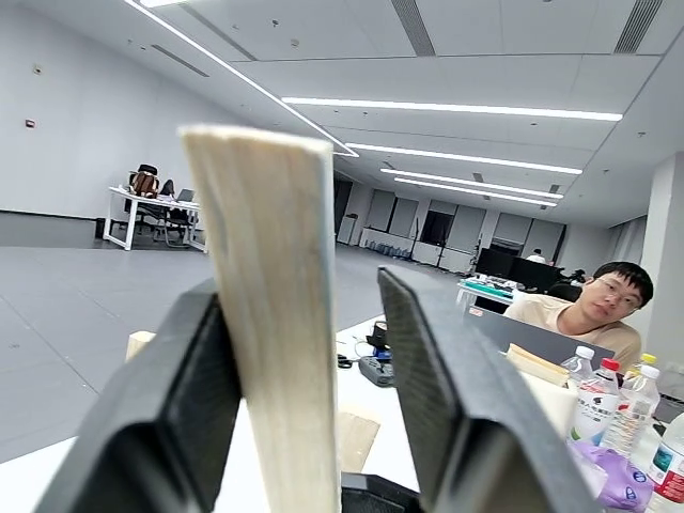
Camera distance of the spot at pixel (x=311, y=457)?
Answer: 91mm
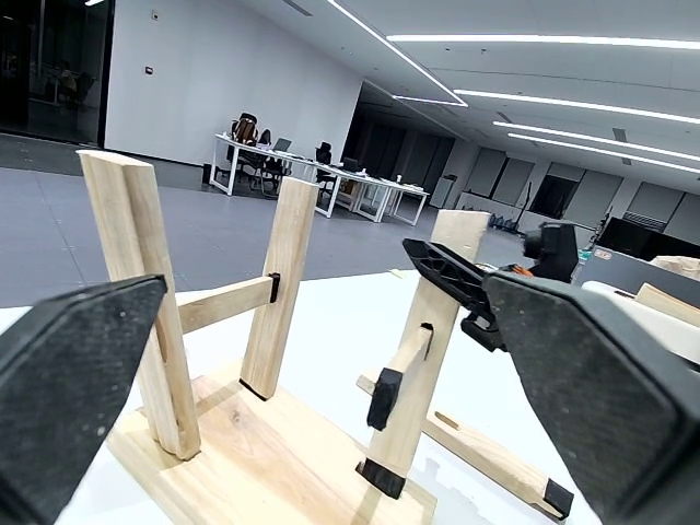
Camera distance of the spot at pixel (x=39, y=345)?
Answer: 67mm
